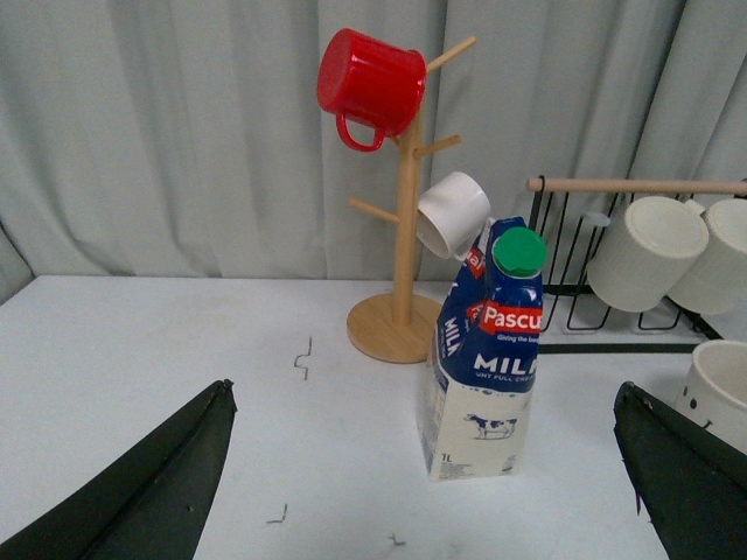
Can you tell whether the green cap is broader than 1 cm?
[a] Yes
[b] No
-> [a] Yes
How far away from the viewer does the green cap sit?
[a] 27.9 cm
[b] 46.1 cm
[c] 16.9 cm
[d] 76.1 cm
-> [a] 27.9 cm
Work out how far the cup at (371,81) is from the camera's viewpoint.
[a] 35.8 cm
[b] 94.3 cm
[c] 58.1 cm
[d] 153.0 cm
-> [a] 35.8 cm
